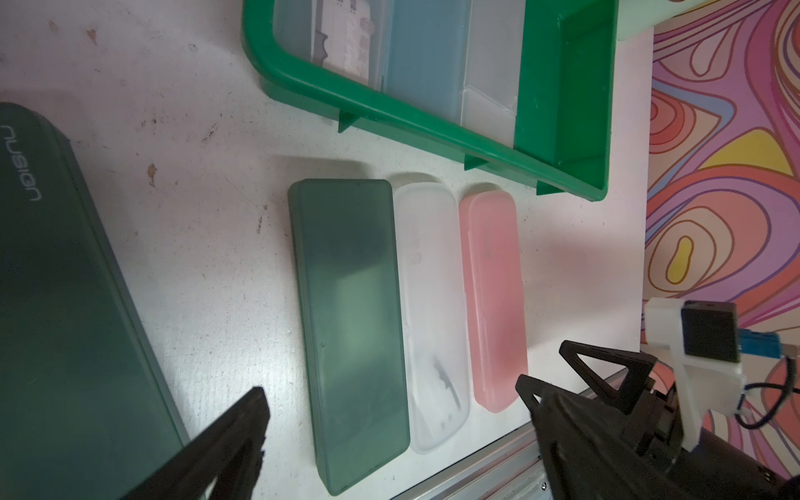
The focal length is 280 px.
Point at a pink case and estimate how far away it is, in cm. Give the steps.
Pixel: (487, 211)
Endpoints: (486, 191), (503, 409)
Span in pixels = √((503 - 486)² + (409 - 191)²) = 219 px
True span ≈ 21.6 cm
Depth = focal length · true span / span in pixels = 280 · 21.6 / 219 = 27.6 cm
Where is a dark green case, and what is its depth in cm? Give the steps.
Pixel: (343, 212)
Endpoints: (339, 180), (366, 475)
Span in pixels = √((366 - 339)² + (475 - 180)²) = 296 px
True span ≈ 19.2 cm
Depth = focal length · true span / span in pixels = 280 · 19.2 / 296 = 18.2 cm
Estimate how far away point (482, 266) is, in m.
0.270
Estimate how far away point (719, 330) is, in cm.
18.5
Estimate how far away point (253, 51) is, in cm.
12.0
